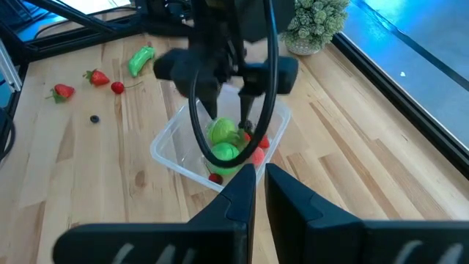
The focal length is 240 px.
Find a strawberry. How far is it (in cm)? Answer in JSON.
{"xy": [98, 79], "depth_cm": 53.1}
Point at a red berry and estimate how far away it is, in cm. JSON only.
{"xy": [215, 178], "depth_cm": 37.5}
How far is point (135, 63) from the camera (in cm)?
55.0
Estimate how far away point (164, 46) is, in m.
0.616
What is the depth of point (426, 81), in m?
1.583
